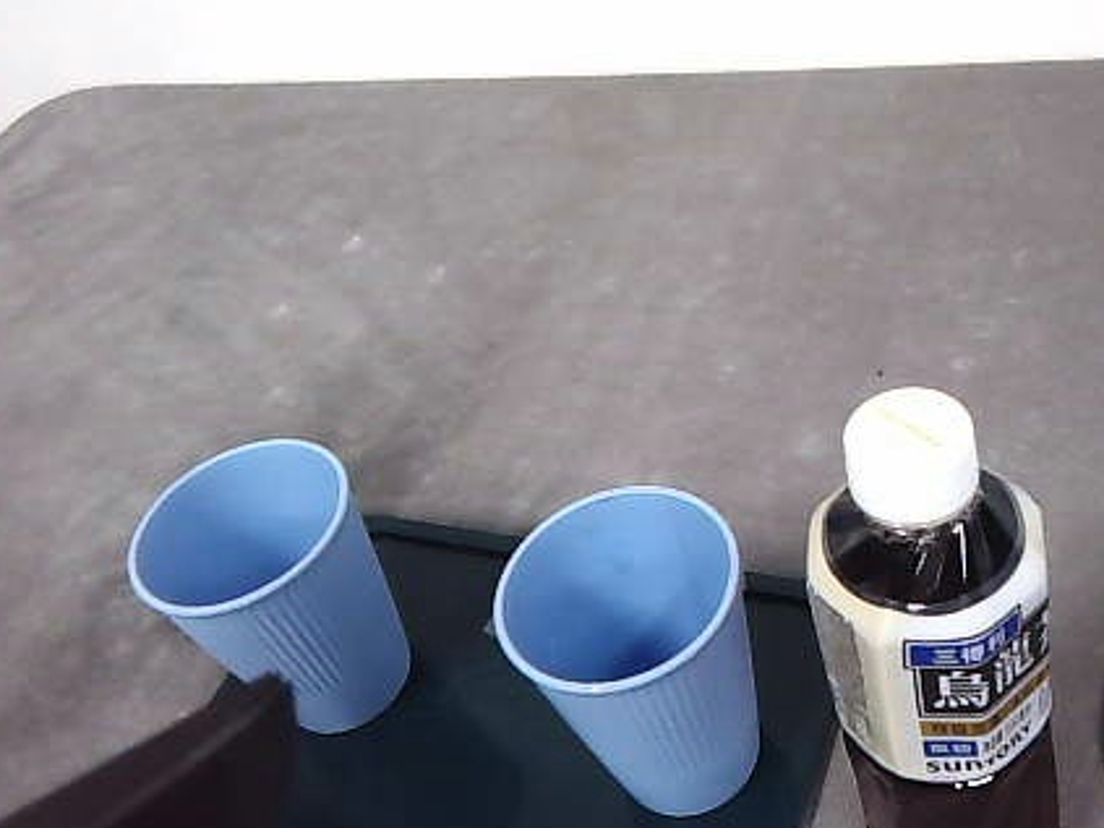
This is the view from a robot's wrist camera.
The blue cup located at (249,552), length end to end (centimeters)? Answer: 11.9 centimeters.
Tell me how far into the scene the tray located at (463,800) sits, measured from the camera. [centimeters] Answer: 45.8 centimeters.
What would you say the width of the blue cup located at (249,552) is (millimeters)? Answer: 77 millimeters.
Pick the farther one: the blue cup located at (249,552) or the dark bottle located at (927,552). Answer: The blue cup.
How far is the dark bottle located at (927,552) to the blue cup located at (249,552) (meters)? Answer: 0.310 meters.
